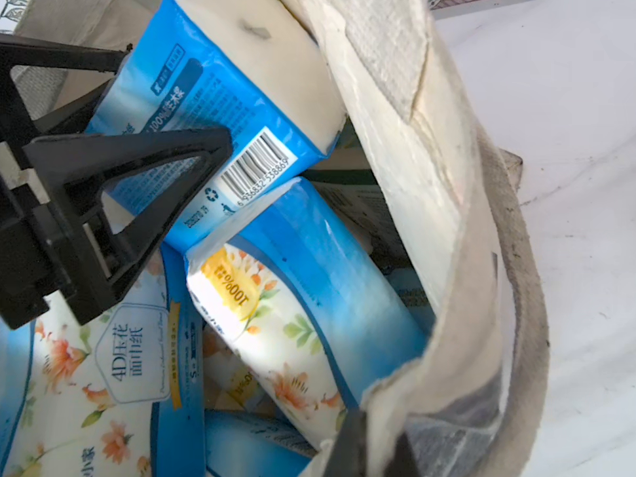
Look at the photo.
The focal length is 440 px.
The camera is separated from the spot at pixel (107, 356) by 23.7 cm.
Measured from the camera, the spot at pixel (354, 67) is 14.2 cm away.
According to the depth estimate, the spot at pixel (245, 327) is 20.9 cm from the camera.
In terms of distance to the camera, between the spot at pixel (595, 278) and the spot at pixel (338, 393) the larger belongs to the spot at pixel (595, 278).
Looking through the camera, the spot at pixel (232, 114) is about 18.7 cm away.
